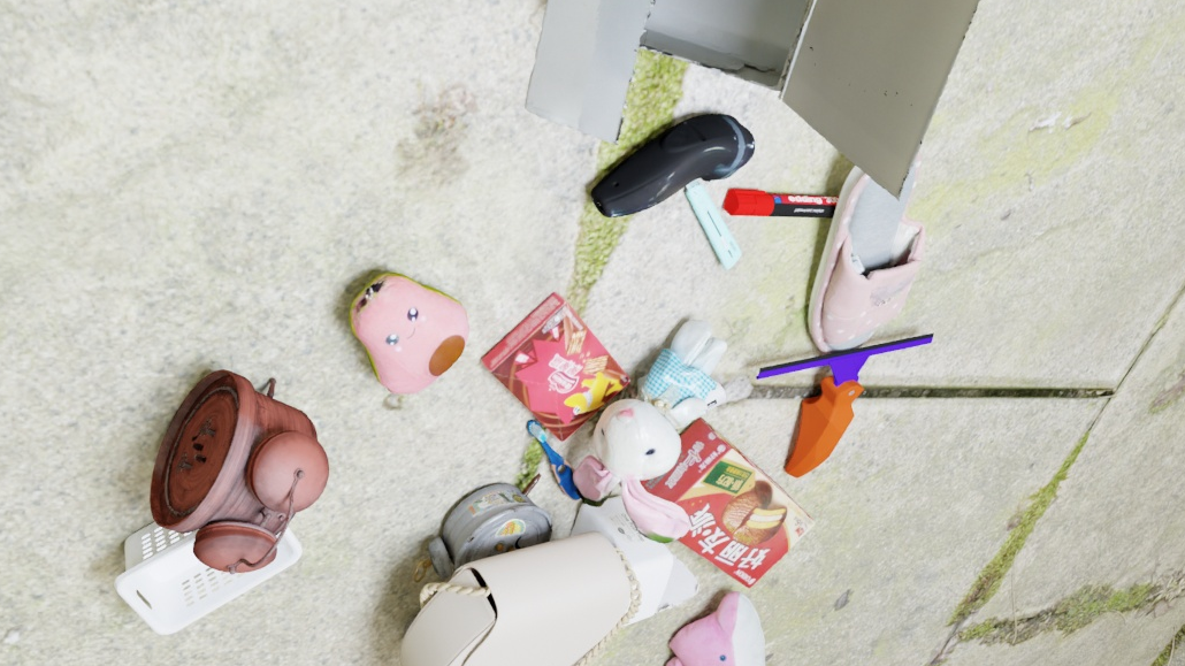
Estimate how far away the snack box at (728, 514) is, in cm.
116.1
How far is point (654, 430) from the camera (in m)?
0.914
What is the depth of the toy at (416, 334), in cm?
81.4
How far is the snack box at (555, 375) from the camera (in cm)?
94.3
